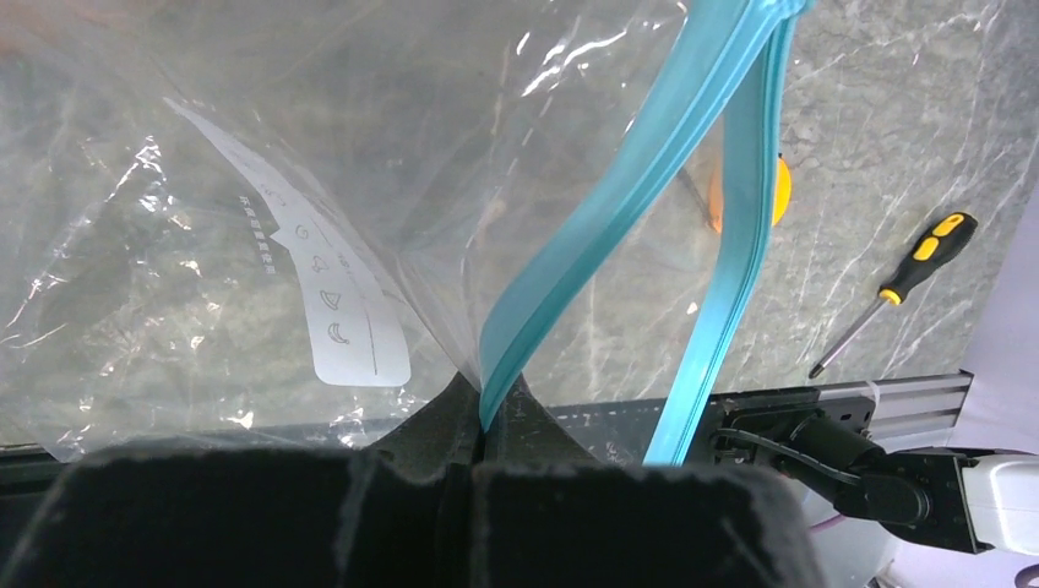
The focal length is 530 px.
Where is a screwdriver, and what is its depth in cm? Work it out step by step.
Position in the image: (942, 241)
Edges: (808, 375), (970, 214)
Span in pixels = √((970 − 808)² + (375 − 214)²) = 228 px
Actual span ≈ 19.9 cm
Depth = focal length × actual span / span in pixels = 530 × 19.9 / 228 = 46.3 cm
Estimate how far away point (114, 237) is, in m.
0.229
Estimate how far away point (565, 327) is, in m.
0.345
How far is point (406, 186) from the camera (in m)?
0.275
